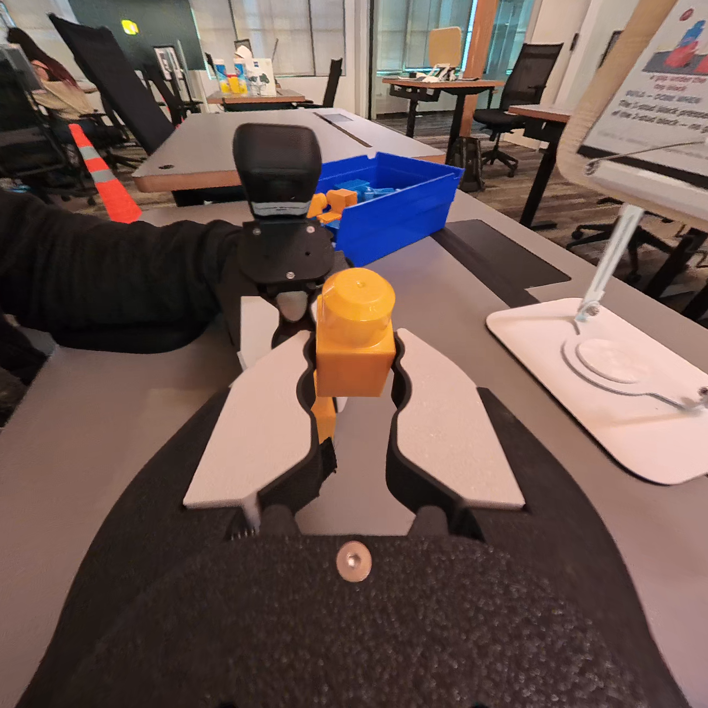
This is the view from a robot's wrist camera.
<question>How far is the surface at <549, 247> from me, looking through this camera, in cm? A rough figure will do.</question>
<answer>52 cm</answer>
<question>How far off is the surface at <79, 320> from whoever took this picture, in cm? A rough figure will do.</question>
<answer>33 cm</answer>
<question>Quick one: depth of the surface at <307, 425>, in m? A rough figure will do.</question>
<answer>0.08 m</answer>
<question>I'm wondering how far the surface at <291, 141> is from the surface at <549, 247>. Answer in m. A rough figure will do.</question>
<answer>0.53 m</answer>
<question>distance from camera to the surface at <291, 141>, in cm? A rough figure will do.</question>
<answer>15 cm</answer>
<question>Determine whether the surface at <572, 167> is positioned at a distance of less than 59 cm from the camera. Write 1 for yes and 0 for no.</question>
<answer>1</answer>
